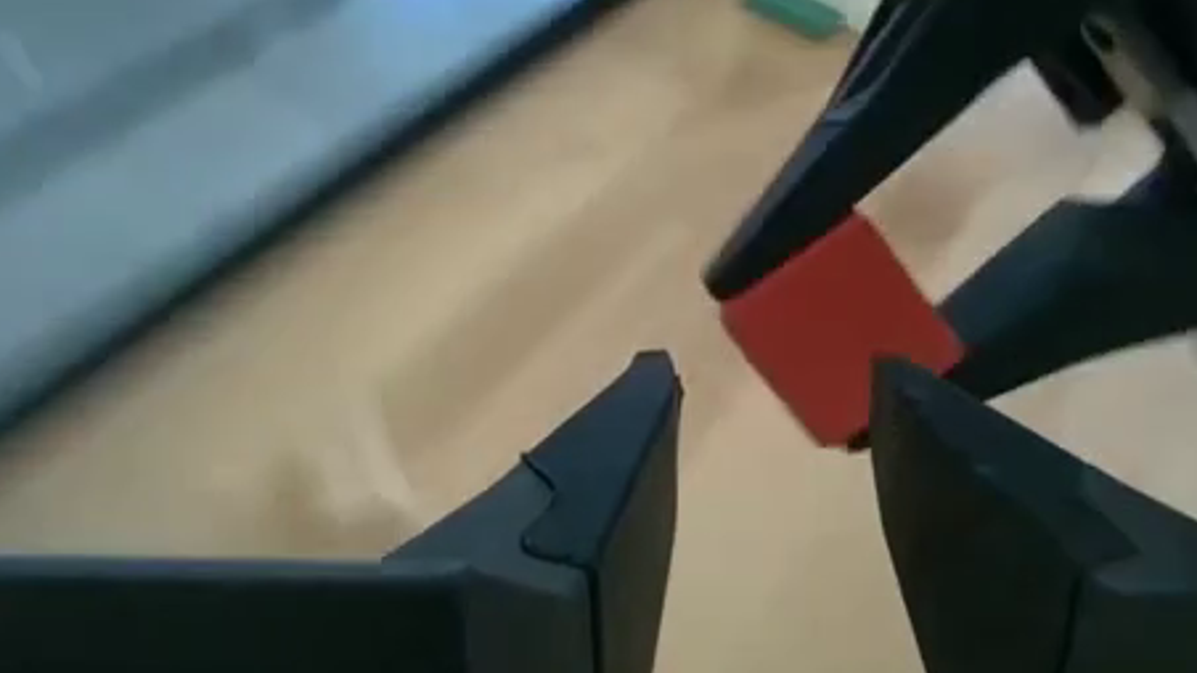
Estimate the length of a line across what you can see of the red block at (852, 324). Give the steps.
True span ≈ 2.9 cm
Endpoints: (768, 386), (911, 282)
Apparent span = sqrt((911 - 768)^2 + (386 - 282)^2) = 177 px
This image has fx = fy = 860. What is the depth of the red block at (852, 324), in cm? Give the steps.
Depth = focal length * true span / apparent span = 860 * 2.9 / 177 = 14.1 cm
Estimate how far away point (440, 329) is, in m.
0.446
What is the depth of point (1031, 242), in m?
0.176
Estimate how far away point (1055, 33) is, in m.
0.133
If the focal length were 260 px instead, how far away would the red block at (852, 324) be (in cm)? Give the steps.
Depth = focal length * true span / apparent span = 260 * 2.9 / 177 = 4.3 cm
